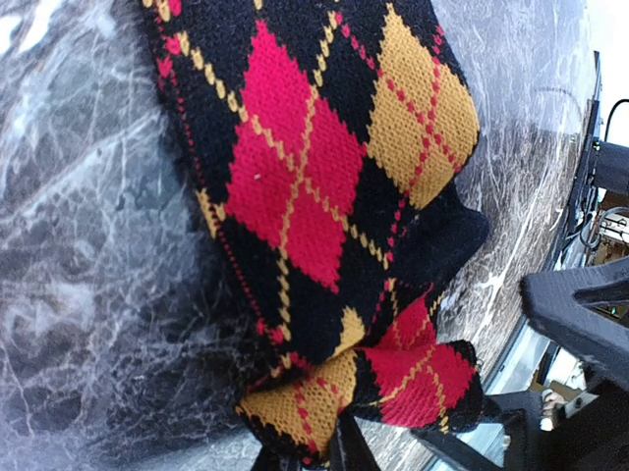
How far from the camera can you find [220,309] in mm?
72

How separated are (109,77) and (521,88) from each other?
0.183 meters

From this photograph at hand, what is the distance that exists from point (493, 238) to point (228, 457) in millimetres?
159

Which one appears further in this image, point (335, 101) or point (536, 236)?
point (536, 236)

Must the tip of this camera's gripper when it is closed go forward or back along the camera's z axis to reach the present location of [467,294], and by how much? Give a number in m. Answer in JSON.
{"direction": "forward", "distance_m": 0.066}

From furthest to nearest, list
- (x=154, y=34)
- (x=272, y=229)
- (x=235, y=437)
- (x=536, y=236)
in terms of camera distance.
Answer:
(x=536, y=236) → (x=235, y=437) → (x=272, y=229) → (x=154, y=34)

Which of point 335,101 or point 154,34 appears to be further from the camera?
point 335,101

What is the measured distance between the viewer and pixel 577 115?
0.256m

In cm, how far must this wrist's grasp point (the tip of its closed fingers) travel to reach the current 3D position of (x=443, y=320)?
8.5

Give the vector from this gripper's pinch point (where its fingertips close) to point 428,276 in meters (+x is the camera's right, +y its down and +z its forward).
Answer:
(0.035, -0.042, 0.006)

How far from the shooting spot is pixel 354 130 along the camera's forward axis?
7.1 cm

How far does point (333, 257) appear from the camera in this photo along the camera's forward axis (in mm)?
77

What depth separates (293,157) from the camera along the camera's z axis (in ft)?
0.213

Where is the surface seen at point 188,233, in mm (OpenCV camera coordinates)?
(-23, -1, 63)

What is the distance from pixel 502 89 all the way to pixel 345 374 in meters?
0.139

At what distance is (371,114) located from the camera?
71 millimetres

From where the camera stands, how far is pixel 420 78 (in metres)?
0.073

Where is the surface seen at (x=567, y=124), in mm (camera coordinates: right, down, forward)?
(236, -102, 229)

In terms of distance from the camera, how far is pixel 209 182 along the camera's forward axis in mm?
57

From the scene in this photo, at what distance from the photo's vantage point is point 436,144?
7.9 centimetres

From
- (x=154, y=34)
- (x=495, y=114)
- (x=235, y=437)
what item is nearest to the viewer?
(x=154, y=34)

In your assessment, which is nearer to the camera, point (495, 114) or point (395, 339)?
point (395, 339)

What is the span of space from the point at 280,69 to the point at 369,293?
57 mm

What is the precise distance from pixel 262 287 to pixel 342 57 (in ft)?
0.169

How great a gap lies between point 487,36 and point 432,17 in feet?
0.206

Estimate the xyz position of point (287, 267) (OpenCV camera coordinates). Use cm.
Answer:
(-0.4, 0.6, 7.0)

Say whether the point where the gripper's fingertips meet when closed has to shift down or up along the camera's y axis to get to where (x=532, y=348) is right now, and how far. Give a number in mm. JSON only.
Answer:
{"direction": "down", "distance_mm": 110}
